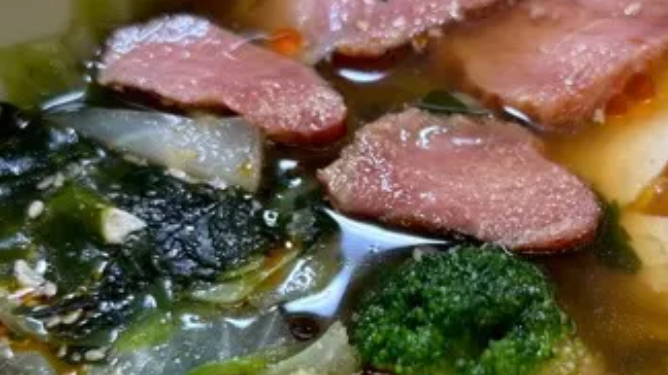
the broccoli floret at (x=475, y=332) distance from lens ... 28.4 cm
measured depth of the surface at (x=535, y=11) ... 33.4 cm
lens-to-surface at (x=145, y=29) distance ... 32.7 cm
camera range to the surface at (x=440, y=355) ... 28.2 cm
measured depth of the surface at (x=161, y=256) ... 29.6 cm
